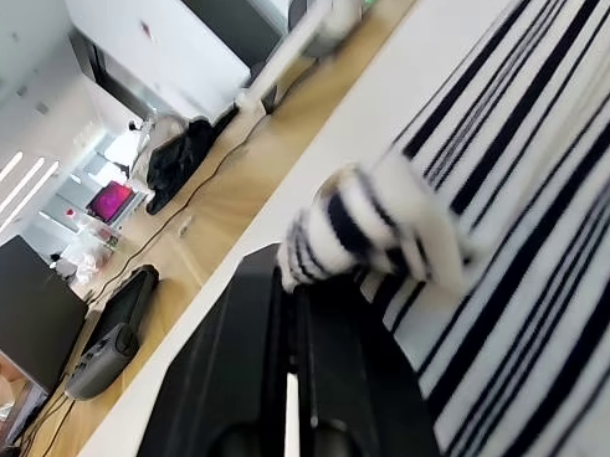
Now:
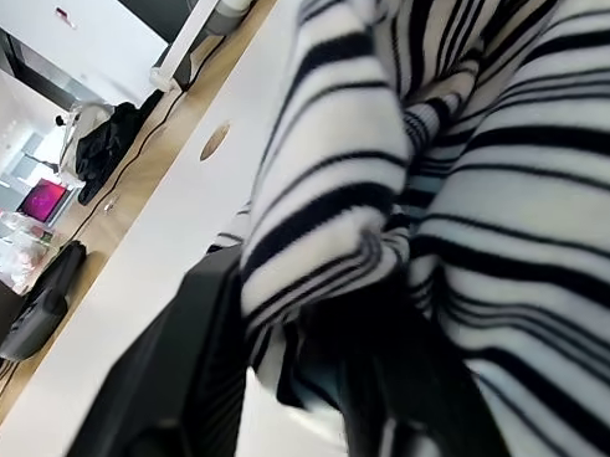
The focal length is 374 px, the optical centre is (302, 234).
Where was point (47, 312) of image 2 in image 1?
[118, 352]
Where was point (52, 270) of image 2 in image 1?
[123, 296]
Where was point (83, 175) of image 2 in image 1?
[153, 185]
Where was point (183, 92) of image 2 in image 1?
[266, 115]
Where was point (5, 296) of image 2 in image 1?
[71, 305]
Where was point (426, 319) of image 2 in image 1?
on the gripper
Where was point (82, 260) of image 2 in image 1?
[154, 287]
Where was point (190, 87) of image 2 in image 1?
[275, 110]
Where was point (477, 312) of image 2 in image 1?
out of view
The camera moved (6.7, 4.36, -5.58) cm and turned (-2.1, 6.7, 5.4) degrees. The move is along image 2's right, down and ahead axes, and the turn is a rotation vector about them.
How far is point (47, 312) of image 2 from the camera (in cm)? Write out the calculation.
In image 1: (118, 352)
Lens distortion: small
Without the rotation = (118, 352) rotated by (2.1, -6.7, -5.4) degrees = (75, 364)
Shift in y = 364 - 312 = 52 px
Pixels from centre = 364 - 234 = 130 px
Depth = (focal length * move down - pixels from centre * move ahead) / shift = (374 * 4.36 - 130 * (-5.58)) / 52 = (1630.64 - (-725.4)) / 52 = 2356.04 / 52 = 45.3 cm
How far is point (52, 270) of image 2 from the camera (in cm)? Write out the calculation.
In image 1: (123, 296)
Lens distortion: small
Without the rotation = (123, 296) rotated by (2.1, -6.7, -5.4) degrees = (74, 305)
Shift in y = 305 - 270 = 35 px
Pixels from centre = 305 - 234 = 71 px
Depth = (focal length * move down - pixels from centre * move ahead) / shift = (374 * 4.36 - 71 * (-5.58)) / 35 = (1630.64 - (-396.18)) / 35 = 2026.82 / 35 = 57.9 cm
